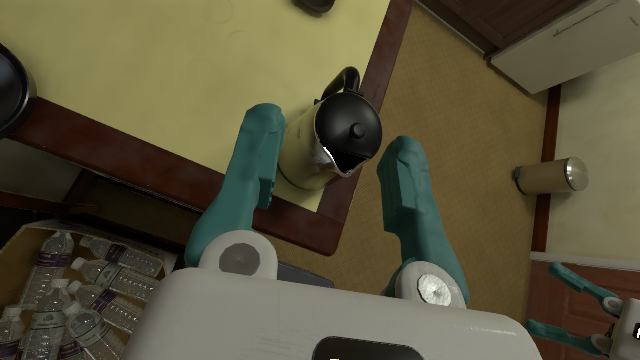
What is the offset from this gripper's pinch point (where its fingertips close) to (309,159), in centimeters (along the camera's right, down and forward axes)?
(-2.3, -1.6, 31.4)

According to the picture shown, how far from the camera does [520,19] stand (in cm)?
191.5

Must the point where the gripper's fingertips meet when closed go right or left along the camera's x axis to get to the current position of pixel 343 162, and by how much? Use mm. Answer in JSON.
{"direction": "right", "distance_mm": 44}

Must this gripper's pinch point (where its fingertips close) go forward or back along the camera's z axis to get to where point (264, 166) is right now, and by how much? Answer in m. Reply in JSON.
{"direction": "back", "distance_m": 0.032}

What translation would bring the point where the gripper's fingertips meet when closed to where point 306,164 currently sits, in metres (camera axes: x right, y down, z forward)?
(-0.029, -0.009, 0.331)

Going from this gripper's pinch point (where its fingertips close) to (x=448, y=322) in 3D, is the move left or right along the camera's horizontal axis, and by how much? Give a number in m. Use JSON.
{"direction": "right", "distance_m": 0.017}

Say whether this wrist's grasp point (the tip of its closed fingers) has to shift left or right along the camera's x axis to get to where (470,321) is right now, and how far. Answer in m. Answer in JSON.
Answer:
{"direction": "right", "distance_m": 0.022}

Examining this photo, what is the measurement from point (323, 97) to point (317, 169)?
17.8 centimetres

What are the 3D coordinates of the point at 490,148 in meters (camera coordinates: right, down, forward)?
(1.356, -0.251, 2.169)

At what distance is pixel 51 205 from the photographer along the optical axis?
2.369 feet

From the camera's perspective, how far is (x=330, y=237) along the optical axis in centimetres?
57.8

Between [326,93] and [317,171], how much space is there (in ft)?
0.583

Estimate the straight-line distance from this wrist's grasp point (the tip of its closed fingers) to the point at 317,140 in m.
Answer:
0.277

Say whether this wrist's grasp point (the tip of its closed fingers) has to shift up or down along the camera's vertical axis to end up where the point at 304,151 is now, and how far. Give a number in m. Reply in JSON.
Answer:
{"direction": "up", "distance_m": 0.029}

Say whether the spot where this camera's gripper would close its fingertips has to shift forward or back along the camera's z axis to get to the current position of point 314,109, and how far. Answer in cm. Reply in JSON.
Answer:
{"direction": "forward", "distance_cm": 29.5}

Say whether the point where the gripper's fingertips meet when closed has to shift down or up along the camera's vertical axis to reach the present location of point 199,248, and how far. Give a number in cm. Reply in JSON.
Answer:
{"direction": "down", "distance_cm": 3.3}

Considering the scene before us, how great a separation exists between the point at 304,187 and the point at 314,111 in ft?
0.593

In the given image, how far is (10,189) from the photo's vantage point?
0.768 meters

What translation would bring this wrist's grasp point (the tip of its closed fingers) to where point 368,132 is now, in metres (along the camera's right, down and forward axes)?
(0.067, -0.056, 0.293)

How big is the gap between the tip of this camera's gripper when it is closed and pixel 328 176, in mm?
335
